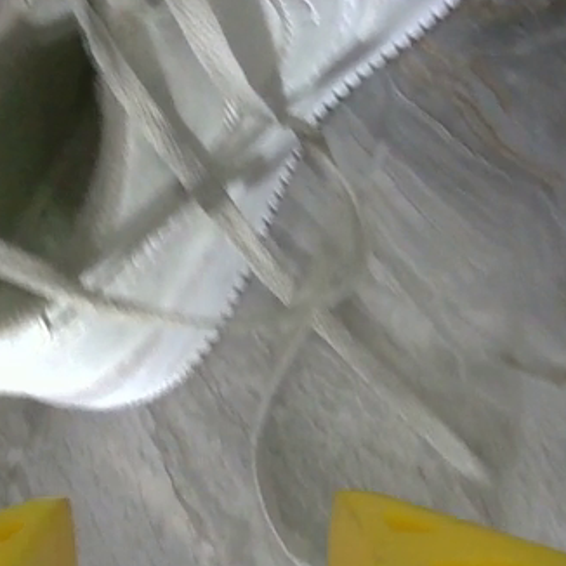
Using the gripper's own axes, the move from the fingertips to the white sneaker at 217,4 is 0in to the right, 2in up and 4in forward.
